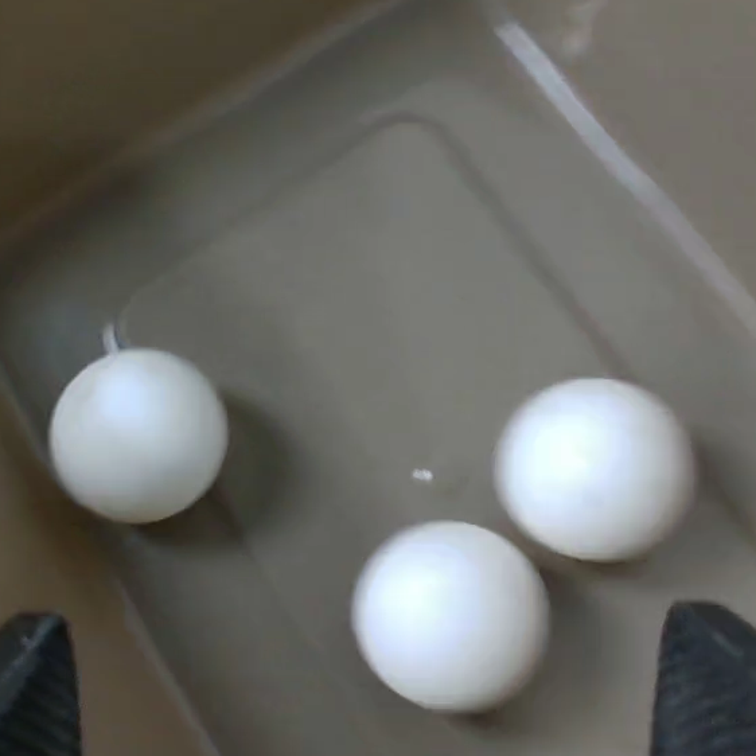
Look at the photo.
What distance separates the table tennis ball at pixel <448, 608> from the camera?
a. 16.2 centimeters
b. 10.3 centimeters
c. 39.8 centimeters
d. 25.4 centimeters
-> d
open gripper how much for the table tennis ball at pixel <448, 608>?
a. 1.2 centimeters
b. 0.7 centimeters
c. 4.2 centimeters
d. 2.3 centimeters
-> c
